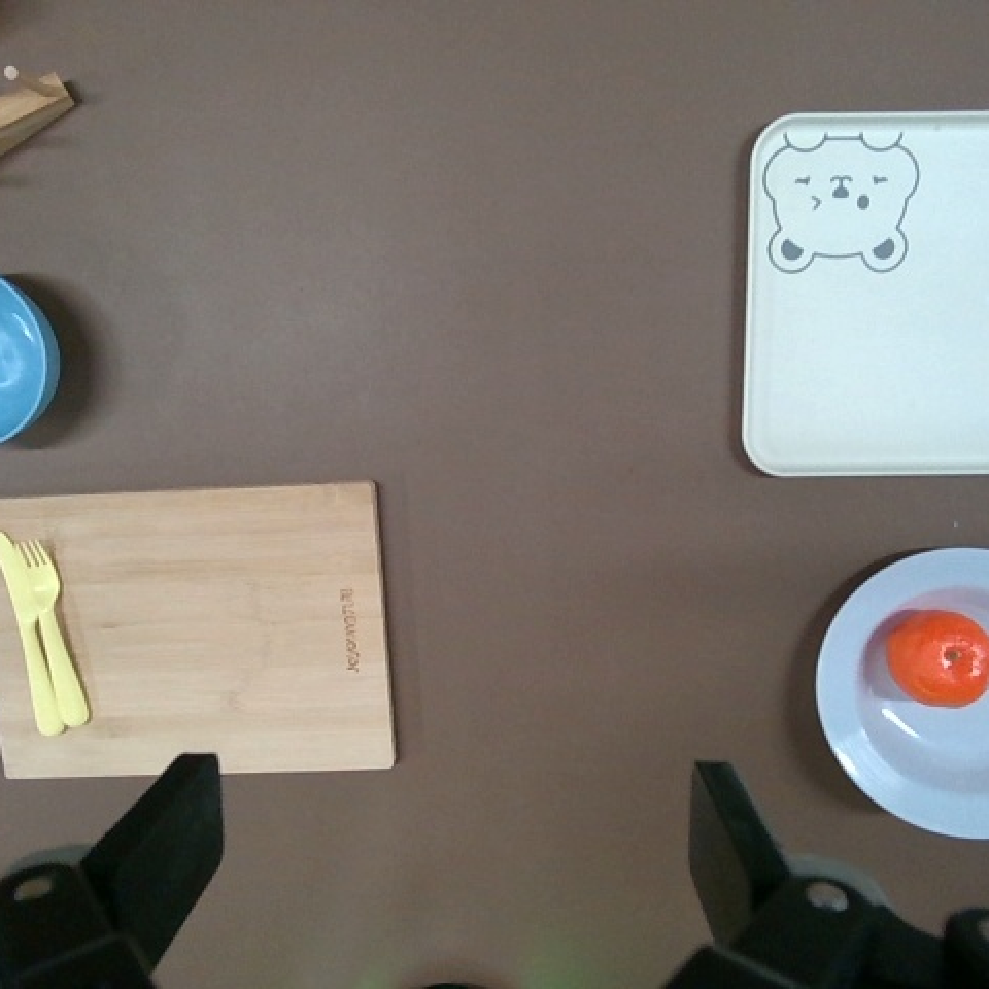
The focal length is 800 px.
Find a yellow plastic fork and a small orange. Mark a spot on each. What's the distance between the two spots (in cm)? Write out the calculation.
Yellow plastic fork: at (44, 582), depth: about 63.1 cm
Small orange: at (938, 650), depth: about 60.5 cm
Difference in the image plane: about 69.9 cm
Depth difference = 63.1 - 60.5 = 2.6 cm
Total distance = sqrt(difference in the image plane^2 + depth difference^2) = sqrt(69.9^2 + 2.6^2) = 69.9 cm
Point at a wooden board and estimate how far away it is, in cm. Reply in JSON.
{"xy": [223, 617], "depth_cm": 64.0}
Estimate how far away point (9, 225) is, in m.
0.61
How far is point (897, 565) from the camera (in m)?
0.62
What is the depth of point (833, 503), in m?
0.63
